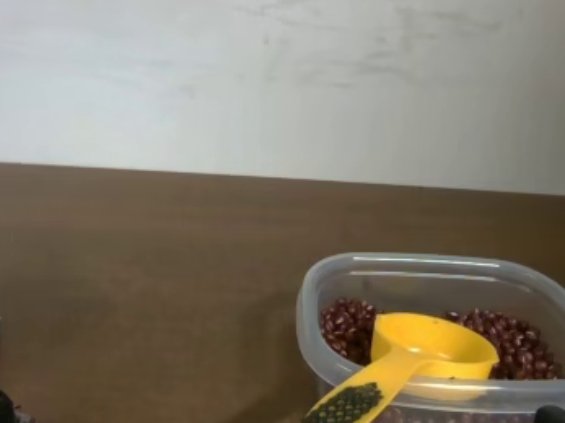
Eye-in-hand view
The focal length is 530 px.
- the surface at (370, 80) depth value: 58.0 centimeters
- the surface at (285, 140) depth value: 61.1 centimeters
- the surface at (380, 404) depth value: 21.2 centimeters
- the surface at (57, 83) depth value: 58.4 centimeters
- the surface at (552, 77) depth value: 57.4 centimeters
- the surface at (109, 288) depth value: 41.5 centimeters
